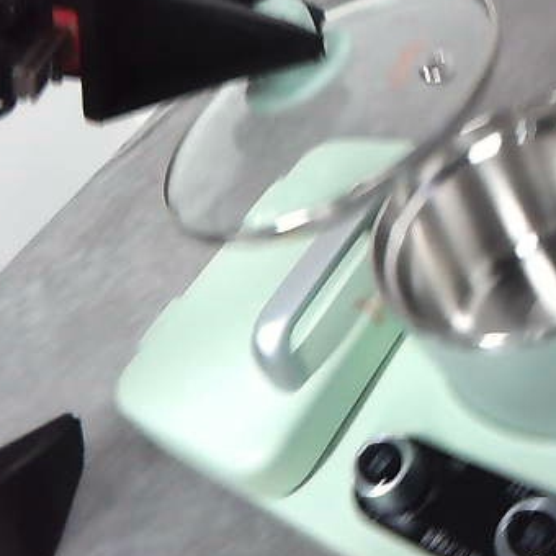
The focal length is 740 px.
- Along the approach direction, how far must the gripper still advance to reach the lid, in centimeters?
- 18cm.
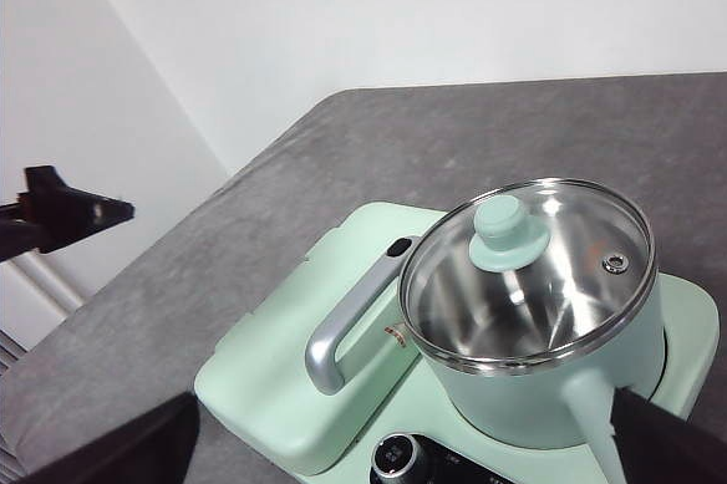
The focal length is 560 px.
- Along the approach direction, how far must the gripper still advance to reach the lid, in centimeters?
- 20cm.
